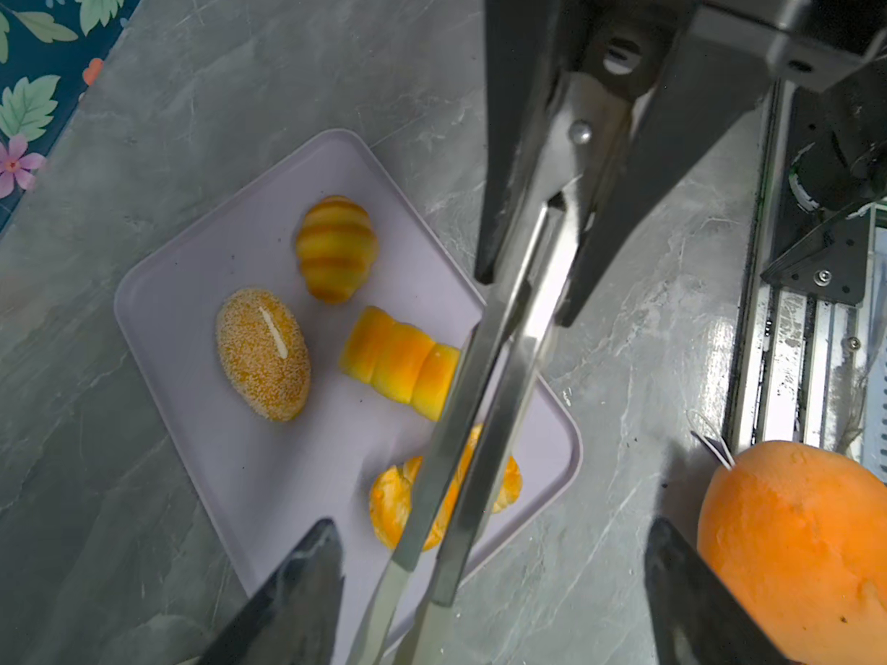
[request] If I poke the lilac tray at pixel (274, 474) on its right side, will it slide toward the centre of the photo?
(A) no
(B) yes
[reply] A
[request] To tow the lilac tray at pixel (274, 474) toward the nearer side edge of the picture, do you pull it left?
(A) no
(B) yes
[reply] B
